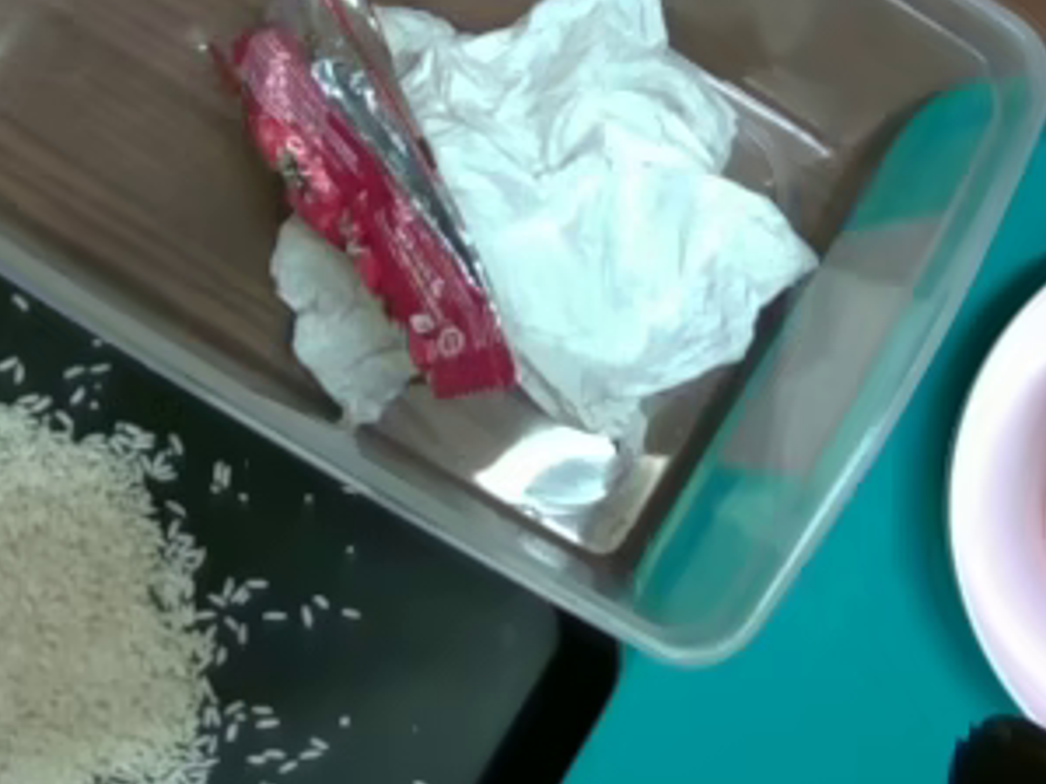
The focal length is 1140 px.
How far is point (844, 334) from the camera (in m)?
0.316
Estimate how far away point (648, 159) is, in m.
0.346
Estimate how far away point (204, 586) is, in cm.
35.8
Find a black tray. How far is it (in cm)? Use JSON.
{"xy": [446, 743], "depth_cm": 36.1}
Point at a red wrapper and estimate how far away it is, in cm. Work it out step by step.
Position in the image: (379, 201)
Edges: (307, 222), (436, 169)
Apparent span = sqrt((436 - 307)^2 + (222 - 169)^2) = 139 px
Physical span ≈ 4.1 cm
Distance from the camera = focal length * physical span / apparent span = 1140 * 4.1 / 139 = 33.6 cm
